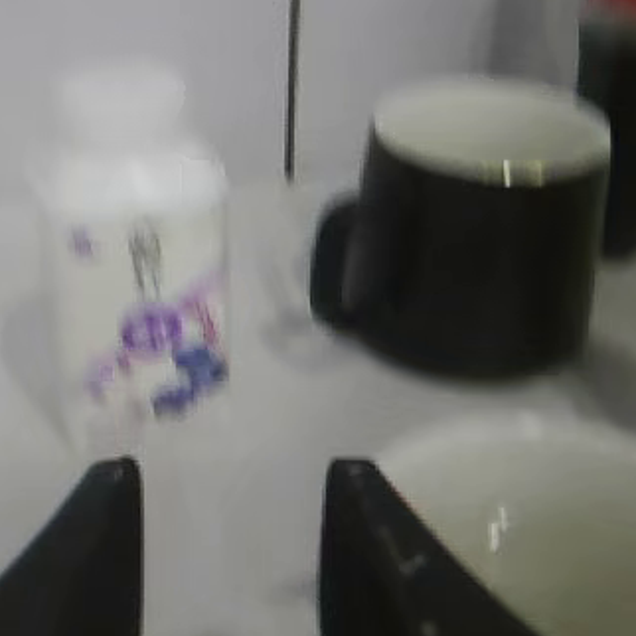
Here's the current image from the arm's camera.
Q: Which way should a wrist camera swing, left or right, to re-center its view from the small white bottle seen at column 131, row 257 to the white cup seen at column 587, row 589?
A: Right.
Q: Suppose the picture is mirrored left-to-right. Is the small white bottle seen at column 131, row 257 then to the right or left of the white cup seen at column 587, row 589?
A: Right.
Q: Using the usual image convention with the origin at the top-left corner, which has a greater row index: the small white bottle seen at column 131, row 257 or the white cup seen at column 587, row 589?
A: The white cup.
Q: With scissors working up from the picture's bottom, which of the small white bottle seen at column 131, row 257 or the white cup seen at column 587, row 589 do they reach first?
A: The white cup.
